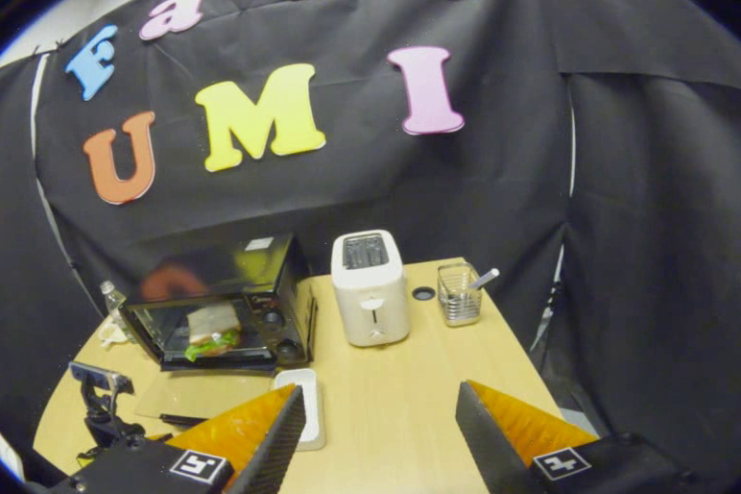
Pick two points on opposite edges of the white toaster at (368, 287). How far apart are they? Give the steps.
True size ≈ 12.4 cm
Edge pixels: (336, 293), (405, 282)
Size in pixels = sqrt((405 - 336)^2 + (293 - 282)^2) = 70 px
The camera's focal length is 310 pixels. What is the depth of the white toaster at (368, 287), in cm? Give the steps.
Depth = focal length * true size / size in pixels = 310 * 12.4 / 70 = 54.9 cm
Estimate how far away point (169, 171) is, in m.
0.765
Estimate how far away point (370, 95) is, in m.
0.712
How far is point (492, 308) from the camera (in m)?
0.636
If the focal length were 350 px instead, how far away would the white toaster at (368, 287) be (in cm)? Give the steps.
Depth = focal length * true size / size in pixels = 350 * 12.4 / 70 = 62.0 cm
